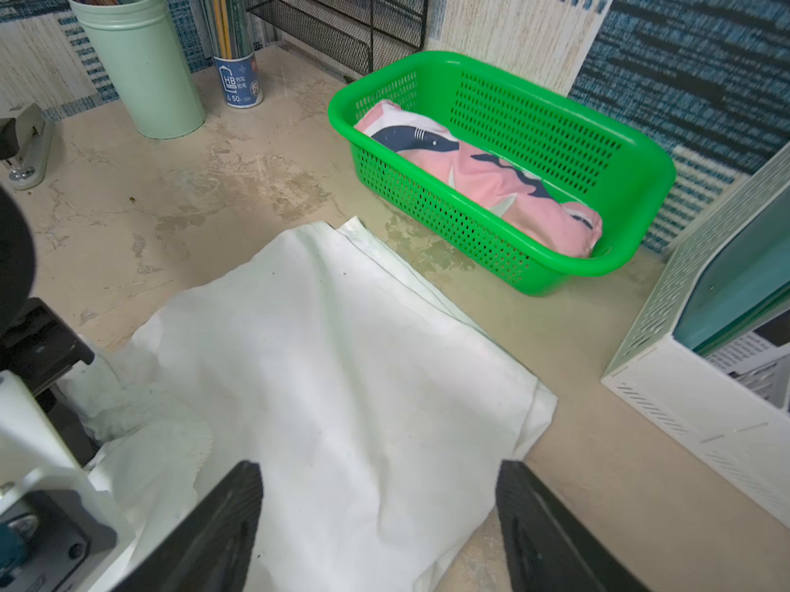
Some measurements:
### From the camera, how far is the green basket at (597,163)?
44.8 centimeters

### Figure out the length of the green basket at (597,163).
38.1 centimeters

